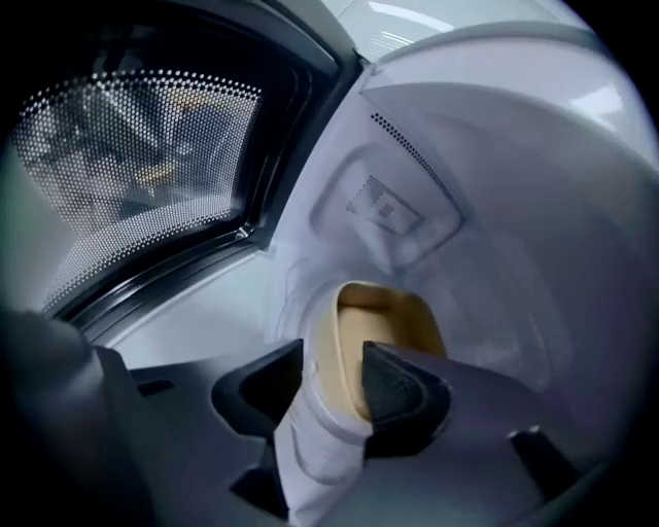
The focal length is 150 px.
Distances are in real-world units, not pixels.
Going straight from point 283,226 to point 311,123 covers 4.7 inches.
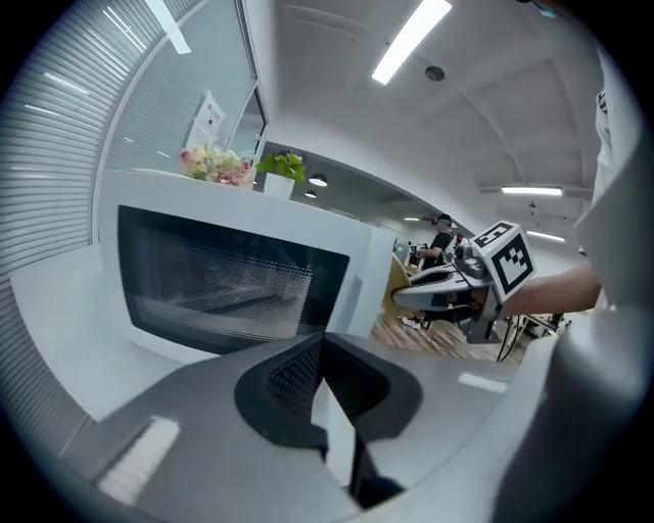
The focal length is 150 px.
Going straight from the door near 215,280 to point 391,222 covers 199.0 inches.
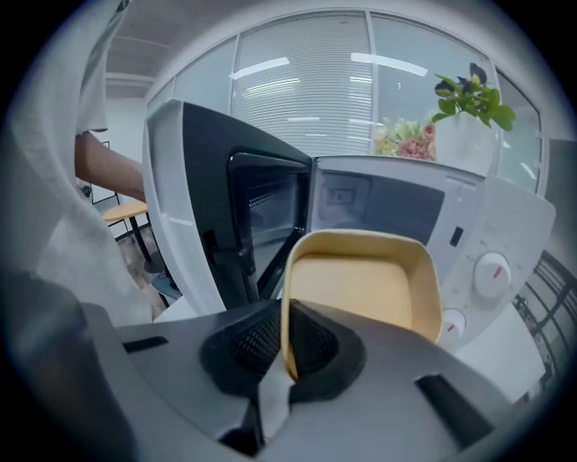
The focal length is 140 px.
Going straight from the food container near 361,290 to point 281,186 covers 7.7 inches.
